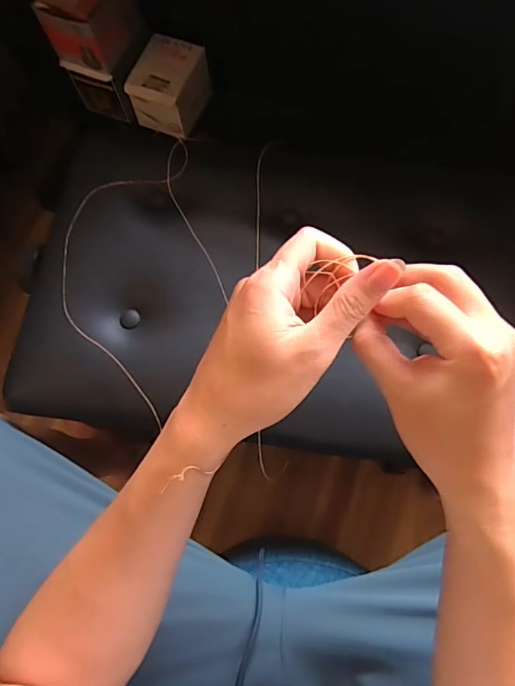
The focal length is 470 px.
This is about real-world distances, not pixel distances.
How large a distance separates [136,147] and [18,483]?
1026 mm

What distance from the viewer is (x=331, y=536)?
0.93 m

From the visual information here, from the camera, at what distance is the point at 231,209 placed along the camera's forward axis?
52.2 centimetres

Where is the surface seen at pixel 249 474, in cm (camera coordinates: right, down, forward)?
(-1.6, 26.5, 94.8)

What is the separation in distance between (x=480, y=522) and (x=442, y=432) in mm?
57

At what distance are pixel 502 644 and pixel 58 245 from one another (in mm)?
518

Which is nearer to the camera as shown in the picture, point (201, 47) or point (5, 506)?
point (5, 506)

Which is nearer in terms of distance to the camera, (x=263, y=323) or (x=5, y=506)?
(x=263, y=323)

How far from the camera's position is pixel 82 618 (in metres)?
0.29

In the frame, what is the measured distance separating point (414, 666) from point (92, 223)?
511 mm

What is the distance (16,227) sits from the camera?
1.09 m

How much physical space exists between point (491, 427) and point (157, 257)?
37.4 centimetres

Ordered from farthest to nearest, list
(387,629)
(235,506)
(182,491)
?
(235,506)
(387,629)
(182,491)

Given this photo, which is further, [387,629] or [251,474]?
[251,474]

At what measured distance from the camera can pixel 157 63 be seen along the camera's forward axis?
40.97 inches

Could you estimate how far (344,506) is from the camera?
3.053ft

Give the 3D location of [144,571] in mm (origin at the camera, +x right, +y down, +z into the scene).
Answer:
(-71, 144, 297)

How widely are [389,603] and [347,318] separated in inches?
11.76

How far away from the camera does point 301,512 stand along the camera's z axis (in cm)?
94.3

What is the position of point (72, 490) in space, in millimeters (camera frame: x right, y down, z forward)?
(-181, 145, 458)

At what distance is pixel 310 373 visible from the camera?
0.794 feet

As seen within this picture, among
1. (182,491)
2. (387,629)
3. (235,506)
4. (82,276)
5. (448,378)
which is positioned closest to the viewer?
(448,378)

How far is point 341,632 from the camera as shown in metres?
0.40
